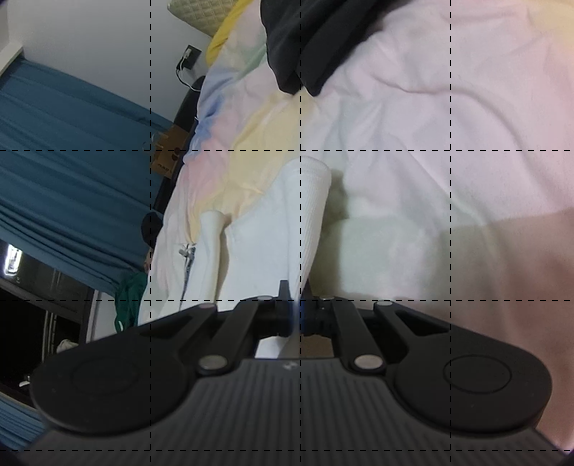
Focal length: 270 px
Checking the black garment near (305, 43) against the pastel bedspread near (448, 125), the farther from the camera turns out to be the black garment.
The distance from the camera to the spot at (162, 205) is 1.69 m.
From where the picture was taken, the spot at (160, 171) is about 1.64 m away.
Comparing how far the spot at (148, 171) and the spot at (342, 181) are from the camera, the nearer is the spot at (342, 181).
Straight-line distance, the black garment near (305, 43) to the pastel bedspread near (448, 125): 0.23 m.
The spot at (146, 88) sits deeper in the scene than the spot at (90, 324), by 0.25 m.
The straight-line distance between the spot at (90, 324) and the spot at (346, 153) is 1.94 m.
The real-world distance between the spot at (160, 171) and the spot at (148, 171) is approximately 0.20 m.
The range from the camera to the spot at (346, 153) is 0.21 m.
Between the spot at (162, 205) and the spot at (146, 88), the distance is 0.90 m.
